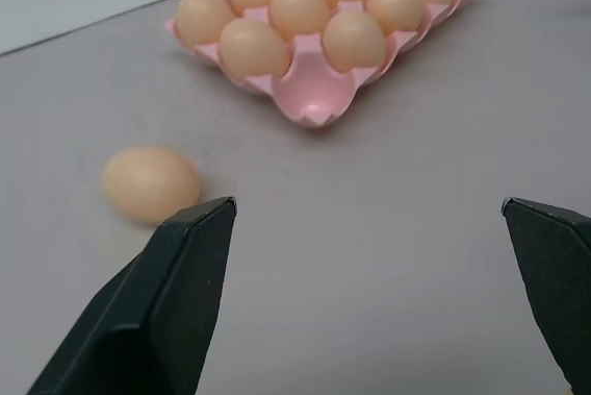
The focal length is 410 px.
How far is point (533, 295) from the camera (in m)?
0.089
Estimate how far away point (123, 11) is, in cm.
31.2
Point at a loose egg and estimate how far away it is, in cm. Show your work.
Location: (152, 183)
Endpoints: (110, 203), (190, 159)
Span in the image = √((190 - 110)² + (203 - 159)²) = 91 px
Physical span ≈ 4.3 cm
Distance from the camera = focal length · physical span / span in the image = 410 · 4.3 / 91 = 19.4 cm
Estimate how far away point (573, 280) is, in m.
0.075
